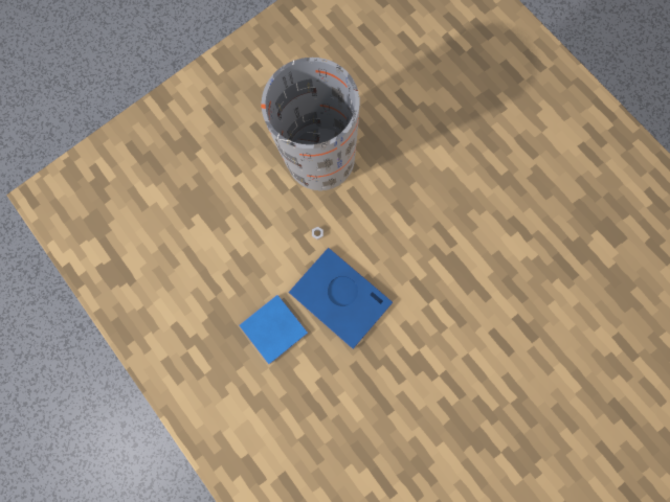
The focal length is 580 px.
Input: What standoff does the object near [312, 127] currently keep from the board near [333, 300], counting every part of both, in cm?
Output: 7.0
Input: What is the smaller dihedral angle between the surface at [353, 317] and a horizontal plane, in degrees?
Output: 0
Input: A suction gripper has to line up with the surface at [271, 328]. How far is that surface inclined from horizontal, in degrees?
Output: 0
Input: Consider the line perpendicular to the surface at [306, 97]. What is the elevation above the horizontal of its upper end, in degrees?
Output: 2
